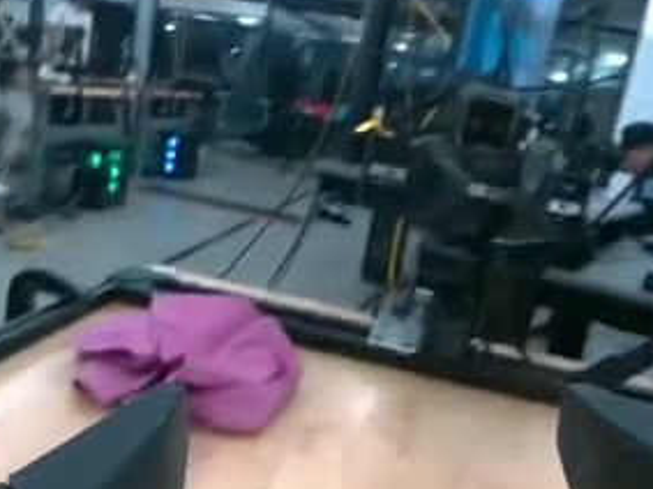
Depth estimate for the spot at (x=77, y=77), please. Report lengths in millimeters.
4560mm

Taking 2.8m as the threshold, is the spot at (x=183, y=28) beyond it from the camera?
yes

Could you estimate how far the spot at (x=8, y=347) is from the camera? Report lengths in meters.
0.613m

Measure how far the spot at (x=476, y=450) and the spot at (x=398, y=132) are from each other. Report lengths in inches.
10.6in

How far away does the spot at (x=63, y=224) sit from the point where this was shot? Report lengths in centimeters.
430.2cm

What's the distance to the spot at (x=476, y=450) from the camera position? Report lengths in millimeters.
613mm

